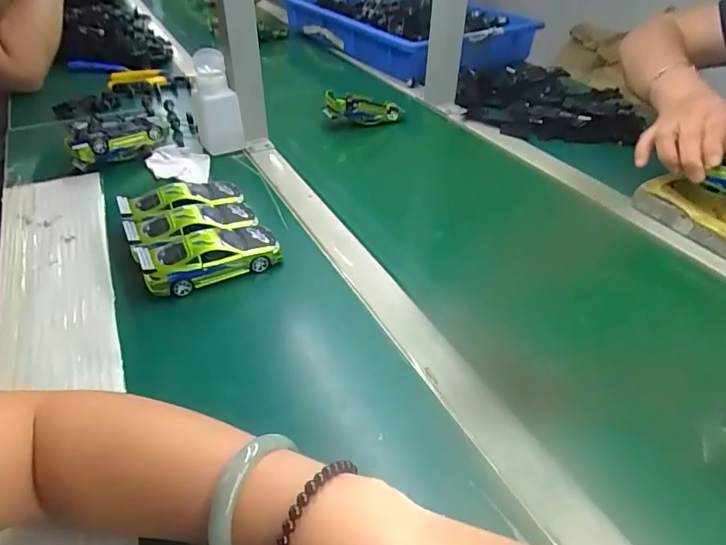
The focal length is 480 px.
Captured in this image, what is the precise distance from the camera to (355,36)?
1002mm

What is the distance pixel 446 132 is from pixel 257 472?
690mm

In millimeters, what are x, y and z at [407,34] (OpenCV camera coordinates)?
(86, -465, 943)

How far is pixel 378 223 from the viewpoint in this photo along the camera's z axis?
96.3 cm

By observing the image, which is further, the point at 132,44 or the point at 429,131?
the point at 132,44

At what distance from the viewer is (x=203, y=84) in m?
0.659

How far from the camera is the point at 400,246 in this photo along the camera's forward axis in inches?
39.65

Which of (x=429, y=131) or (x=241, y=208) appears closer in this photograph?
(x=241, y=208)

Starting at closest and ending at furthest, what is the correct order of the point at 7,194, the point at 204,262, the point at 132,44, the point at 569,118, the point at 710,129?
1. the point at 204,262
2. the point at 710,129
3. the point at 7,194
4. the point at 569,118
5. the point at 132,44

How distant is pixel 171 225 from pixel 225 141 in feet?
0.827

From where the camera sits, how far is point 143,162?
0.661 metres

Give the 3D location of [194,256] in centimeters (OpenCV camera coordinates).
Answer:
(-15.6, -1.5, 44.7)

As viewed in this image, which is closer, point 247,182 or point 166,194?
point 166,194

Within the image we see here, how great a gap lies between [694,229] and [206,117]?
2.032 ft

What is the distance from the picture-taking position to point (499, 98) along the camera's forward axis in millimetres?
817

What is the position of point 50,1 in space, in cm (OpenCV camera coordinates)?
(-57.1, -49.8, 88.5)

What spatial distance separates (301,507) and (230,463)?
0.158ft

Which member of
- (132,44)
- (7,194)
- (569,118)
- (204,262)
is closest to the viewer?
(204,262)

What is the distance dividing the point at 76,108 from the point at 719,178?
2.965ft

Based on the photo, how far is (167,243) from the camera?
470 mm

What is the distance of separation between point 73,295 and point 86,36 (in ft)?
2.718

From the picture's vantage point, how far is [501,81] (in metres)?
0.830

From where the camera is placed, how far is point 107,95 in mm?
863
